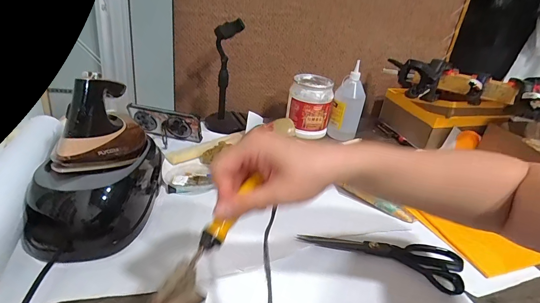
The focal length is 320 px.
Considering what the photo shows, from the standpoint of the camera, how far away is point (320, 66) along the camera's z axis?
36.10 inches

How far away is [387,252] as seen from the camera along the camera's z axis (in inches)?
18.54

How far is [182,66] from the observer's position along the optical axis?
860 mm

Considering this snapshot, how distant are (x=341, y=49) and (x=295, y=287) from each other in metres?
0.60

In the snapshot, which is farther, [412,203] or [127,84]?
[127,84]

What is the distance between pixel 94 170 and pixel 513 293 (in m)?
0.61

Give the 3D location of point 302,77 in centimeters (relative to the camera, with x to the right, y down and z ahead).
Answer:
(8.5, -19.3, 82.6)

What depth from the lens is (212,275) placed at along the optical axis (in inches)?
16.47

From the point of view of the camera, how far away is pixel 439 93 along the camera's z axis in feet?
2.41

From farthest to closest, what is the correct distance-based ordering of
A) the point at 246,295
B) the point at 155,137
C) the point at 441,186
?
the point at 155,137, the point at 246,295, the point at 441,186

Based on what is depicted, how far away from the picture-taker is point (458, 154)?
1.065 ft

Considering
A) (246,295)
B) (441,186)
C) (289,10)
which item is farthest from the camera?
(289,10)

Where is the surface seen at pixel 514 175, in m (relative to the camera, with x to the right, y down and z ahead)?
(0.250, 0.025, 0.323)

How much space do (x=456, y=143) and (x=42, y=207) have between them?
2.871ft

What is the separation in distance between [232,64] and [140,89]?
9.90 inches

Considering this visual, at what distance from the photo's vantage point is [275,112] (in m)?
0.95

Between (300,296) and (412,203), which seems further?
(300,296)

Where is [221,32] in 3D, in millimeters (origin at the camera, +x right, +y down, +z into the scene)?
(-108, -264, 699)

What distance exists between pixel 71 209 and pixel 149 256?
0.13 m

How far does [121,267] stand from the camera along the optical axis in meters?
0.42

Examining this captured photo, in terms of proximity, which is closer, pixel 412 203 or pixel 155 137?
pixel 412 203

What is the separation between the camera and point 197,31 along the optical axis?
82.8cm

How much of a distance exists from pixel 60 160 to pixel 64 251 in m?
0.12
